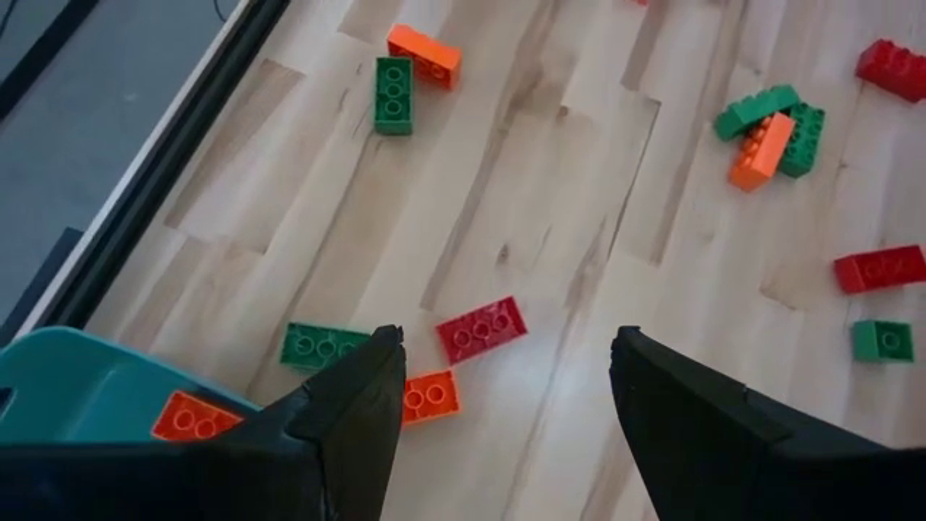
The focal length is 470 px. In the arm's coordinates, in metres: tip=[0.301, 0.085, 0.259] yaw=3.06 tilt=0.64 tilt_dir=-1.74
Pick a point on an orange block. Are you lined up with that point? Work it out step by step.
Orange block: at (767, 139)
Going straight down, the gripper lands at: (460, 387)
Offset right in the image ≈ 0.263 m
Offset up in the image ≈ 0.204 m
Image right, in the arm's axes = (cos(yaw), sin(yaw)) = (cos(3.06), sin(3.06)) = (-0.997, 0.082)
Image up, in the arm's axes = (-sin(yaw), cos(yaw)) = (-0.082, -0.997)
Move = offset right × image right + offset up × image up = 0.263 × (-0.997, 0.082) + 0.204 × (-0.082, -0.997) = (-0.279, -0.182) m
Goal = tip + move = (0.301, 0.085) + (-0.279, -0.182) = (0.022, -0.097) m
Length of the move = √((-0.279)² + (-0.182)²) = 0.333 m
Lined up (within 0.02 m)? 0.333 ≥ 0.02, so no
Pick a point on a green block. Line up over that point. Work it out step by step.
Green block: at (744, 115)
Going straight down, the gripper lands at: (460, 387)
Offset right in the image ≈ 0.246 m
Offset up in the image ≈ 0.228 m
Image right, in the arm's axes = (cos(yaw), sin(yaw)) = (cos(3.06), sin(3.06)) = (-0.997, 0.082)
Image up, in the arm's axes = (-sin(yaw), cos(yaw)) = (-0.082, -0.997)
Move = offset right × image right + offset up × image up = 0.246 × (-0.997, 0.082) + 0.228 × (-0.082, -0.997) = (-0.264, -0.207) m
Goal = tip + move = (0.301, 0.085) + (-0.264, -0.207) = (0.037, -0.122) m
Length of the move = √((-0.264)² + (-0.207)²) = 0.335 m
Lined up before the move (within 0.02 m)? 0.335 ≥ 0.02, so no
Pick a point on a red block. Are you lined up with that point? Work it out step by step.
Red block: at (886, 268)
Going straight down, the gripper lands at: (460, 387)
Offset right in the image ≈ 0.355 m
Offset up in the image ≈ 0.094 m
Image right, in the arm's axes = (cos(yaw), sin(yaw)) = (cos(3.06), sin(3.06)) = (-0.997, 0.082)
Image up, in the arm's axes = (-sin(yaw), cos(yaw)) = (-0.082, -0.997)
Move = offset right × image right + offset up × image up = 0.355 × (-0.997, 0.082) + 0.094 × (-0.082, -0.997) = (-0.362, -0.065) m
Goal = tip + move = (0.301, 0.085) + (-0.362, -0.065) = (-0.061, 0.020) m
Length of the move = √((-0.362)² + (-0.065)²) = 0.368 m
Lined up (within 0.02 m)? 0.368 ≥ 0.02, so no
